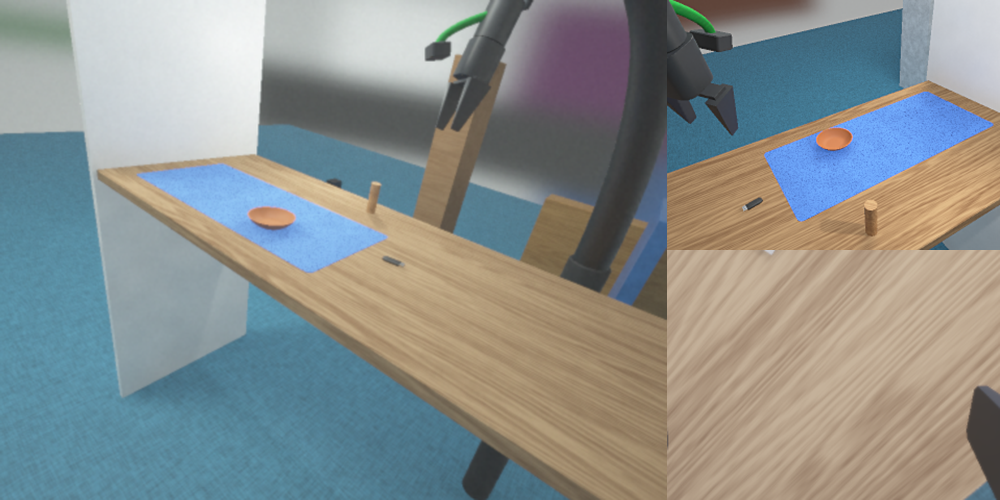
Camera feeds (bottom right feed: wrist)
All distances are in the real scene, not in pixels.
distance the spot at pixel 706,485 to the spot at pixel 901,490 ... 18.2 cm
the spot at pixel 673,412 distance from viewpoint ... 41.4 cm
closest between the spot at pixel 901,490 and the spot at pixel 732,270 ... The spot at pixel 732,270
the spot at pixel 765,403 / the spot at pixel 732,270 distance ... 12.3 cm
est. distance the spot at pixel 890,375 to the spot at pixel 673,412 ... 20.1 cm
